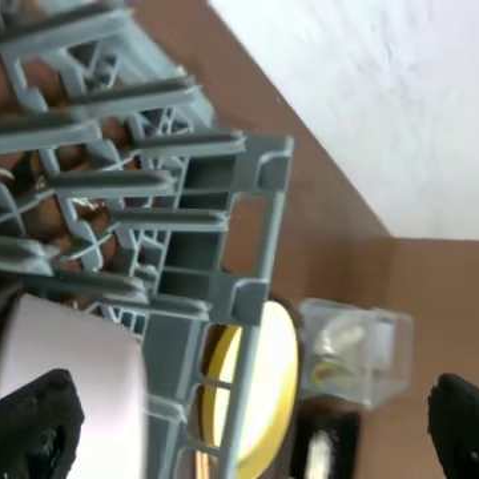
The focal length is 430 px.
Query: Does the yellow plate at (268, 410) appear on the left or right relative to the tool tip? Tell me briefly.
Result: For the yellow plate, it's right.
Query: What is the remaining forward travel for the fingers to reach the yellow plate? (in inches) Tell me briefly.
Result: Looks like 11.8 inches.
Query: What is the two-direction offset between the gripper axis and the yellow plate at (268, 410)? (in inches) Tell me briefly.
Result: It's 0.6 inches right and 13.2 inches down.
